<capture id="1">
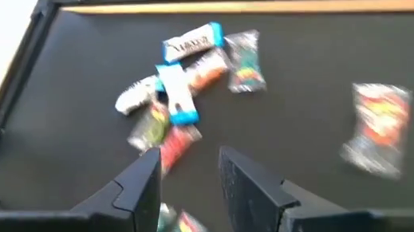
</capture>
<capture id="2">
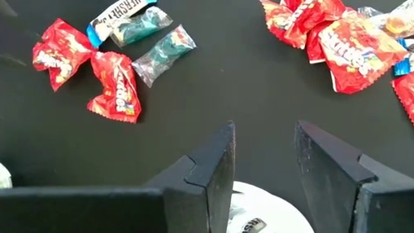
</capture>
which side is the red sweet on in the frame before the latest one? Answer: right
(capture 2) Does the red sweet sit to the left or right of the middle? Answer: left
